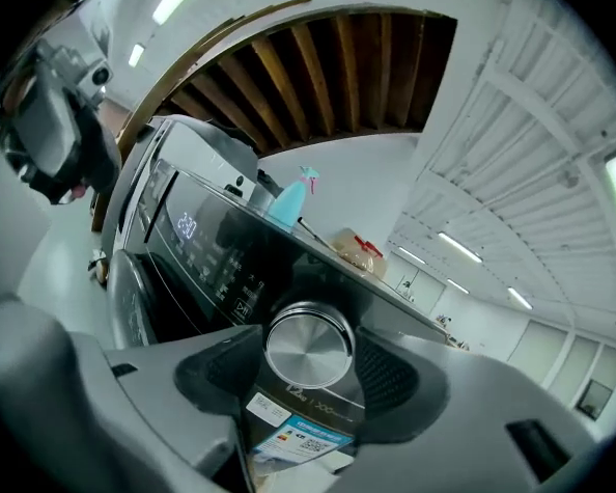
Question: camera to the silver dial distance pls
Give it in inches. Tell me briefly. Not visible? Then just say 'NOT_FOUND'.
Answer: Depth: 3.4 in.

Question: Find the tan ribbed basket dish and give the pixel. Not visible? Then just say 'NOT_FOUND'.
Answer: NOT_FOUND

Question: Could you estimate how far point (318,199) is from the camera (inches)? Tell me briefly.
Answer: Maybe 66.7 in.

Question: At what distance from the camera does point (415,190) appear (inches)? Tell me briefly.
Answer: Approximately 104.1 in.

